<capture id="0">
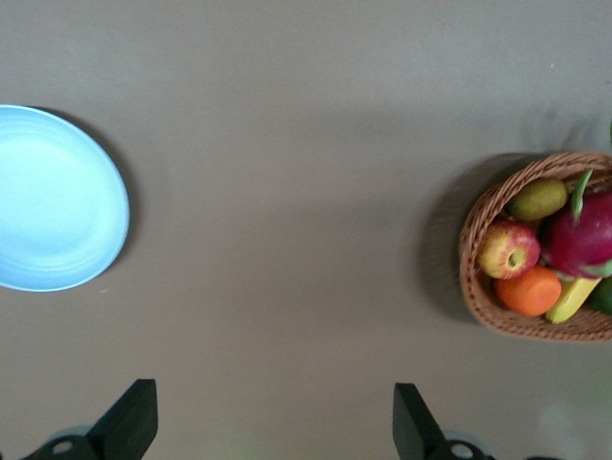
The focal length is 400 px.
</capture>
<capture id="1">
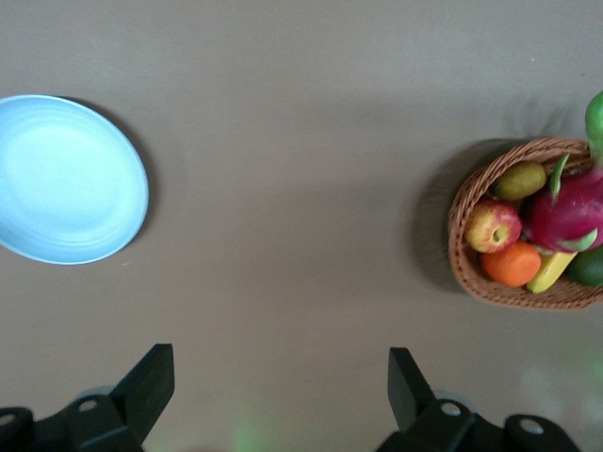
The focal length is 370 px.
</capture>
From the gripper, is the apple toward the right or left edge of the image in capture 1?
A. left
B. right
B.

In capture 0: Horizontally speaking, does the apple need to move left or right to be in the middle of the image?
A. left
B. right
A.

